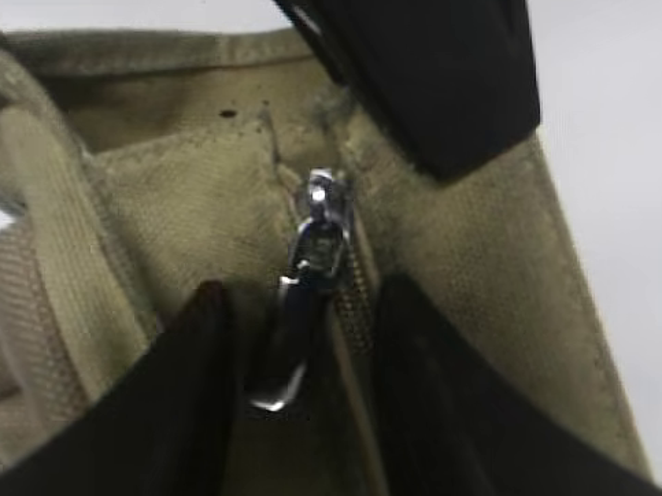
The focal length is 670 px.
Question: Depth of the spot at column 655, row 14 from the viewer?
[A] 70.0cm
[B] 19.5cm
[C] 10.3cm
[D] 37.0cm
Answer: D

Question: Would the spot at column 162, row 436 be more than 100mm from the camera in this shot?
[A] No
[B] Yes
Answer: A

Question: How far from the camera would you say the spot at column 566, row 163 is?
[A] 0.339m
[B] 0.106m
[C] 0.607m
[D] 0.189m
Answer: A

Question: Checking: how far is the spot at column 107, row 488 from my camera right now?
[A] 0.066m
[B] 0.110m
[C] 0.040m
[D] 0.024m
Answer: A

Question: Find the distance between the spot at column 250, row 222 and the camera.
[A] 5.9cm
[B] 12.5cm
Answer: B

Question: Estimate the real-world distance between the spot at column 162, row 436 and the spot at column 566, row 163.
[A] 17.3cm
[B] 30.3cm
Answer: B

